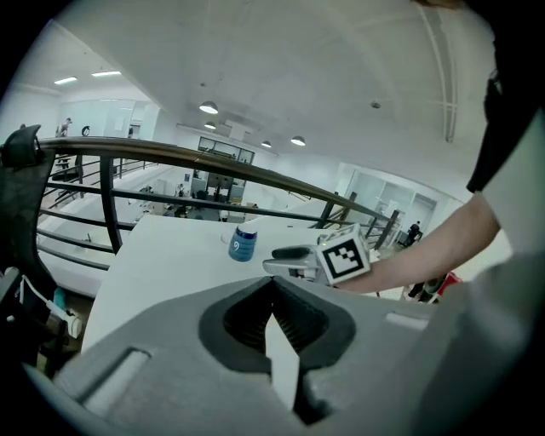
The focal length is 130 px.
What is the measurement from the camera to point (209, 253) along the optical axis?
0.340 metres

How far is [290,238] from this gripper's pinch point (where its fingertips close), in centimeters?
50.4

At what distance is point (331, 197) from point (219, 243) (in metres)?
0.887

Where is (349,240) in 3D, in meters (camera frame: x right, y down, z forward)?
(0.113, 0.036, 0.171)

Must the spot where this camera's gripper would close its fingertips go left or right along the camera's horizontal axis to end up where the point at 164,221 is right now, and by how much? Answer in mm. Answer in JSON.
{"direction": "left", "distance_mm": 390}

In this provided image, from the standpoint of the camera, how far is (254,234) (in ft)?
1.158

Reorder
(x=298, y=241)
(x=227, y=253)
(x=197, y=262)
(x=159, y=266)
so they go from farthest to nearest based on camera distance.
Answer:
(x=298, y=241), (x=227, y=253), (x=197, y=262), (x=159, y=266)

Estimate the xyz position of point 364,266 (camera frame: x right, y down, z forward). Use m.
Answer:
(0.137, 0.076, 0.161)

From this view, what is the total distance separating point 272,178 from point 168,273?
1.935ft

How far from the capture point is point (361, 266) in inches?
6.39

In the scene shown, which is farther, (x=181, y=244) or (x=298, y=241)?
(x=298, y=241)

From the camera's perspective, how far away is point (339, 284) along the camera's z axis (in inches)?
7.33

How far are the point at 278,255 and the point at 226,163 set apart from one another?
1.496 feet

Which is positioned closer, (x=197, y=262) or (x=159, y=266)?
(x=159, y=266)

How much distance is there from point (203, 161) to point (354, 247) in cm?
58.8

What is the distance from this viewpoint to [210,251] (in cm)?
34.9

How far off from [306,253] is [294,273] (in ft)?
0.184

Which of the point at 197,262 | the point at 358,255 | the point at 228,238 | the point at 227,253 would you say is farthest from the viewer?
the point at 228,238

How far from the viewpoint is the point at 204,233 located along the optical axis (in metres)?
0.410

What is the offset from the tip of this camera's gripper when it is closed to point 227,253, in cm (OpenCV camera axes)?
(-14.3, 6.0, 25.9)

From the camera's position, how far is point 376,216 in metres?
1.691

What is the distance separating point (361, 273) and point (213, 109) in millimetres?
4180

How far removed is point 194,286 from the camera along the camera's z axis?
0.764ft

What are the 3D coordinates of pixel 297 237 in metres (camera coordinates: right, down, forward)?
(0.128, 0.108, 0.640)

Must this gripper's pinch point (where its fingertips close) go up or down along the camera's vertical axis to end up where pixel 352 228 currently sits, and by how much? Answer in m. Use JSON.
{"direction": "up", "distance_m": 0.033}

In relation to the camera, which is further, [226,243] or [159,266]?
[226,243]

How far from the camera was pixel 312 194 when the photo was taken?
847mm
